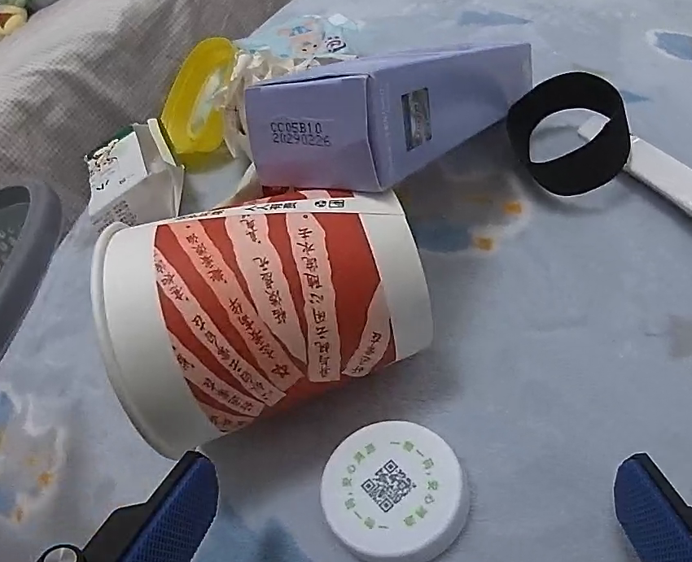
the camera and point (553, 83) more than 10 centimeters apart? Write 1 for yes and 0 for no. 1
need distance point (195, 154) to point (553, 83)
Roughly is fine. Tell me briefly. The distance separating point (195, 154) and point (553, 83) is roughly 20 centimeters.
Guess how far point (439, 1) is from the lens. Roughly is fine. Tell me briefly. In camera coordinates, point (439, 1) has a depth of 36 centimeters.
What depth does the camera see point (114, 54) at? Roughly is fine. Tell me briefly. Relative to the camera, point (114, 54) sits at a depth of 54 centimeters.
